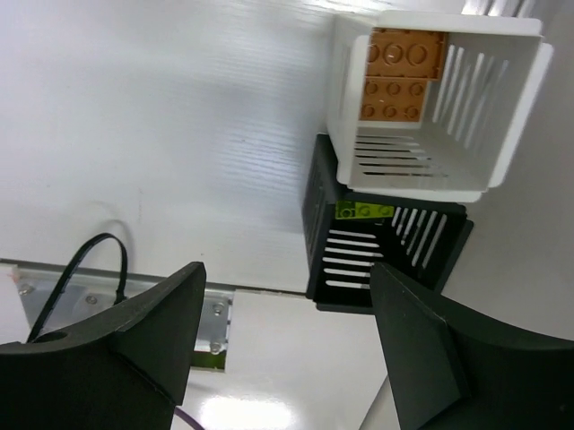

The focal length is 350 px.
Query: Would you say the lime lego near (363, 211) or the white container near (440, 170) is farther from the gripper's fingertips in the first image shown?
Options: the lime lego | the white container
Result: the lime lego
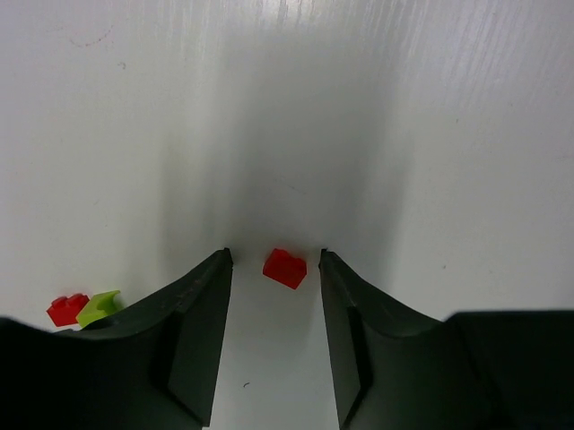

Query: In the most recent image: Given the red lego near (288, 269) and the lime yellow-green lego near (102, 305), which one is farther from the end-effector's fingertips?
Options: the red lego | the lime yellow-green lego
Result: the lime yellow-green lego
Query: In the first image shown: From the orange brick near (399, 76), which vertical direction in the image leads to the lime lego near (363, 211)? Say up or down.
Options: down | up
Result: down
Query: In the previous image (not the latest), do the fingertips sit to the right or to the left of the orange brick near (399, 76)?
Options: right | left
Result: left
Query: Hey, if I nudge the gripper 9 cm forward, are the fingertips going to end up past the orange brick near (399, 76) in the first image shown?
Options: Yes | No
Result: No
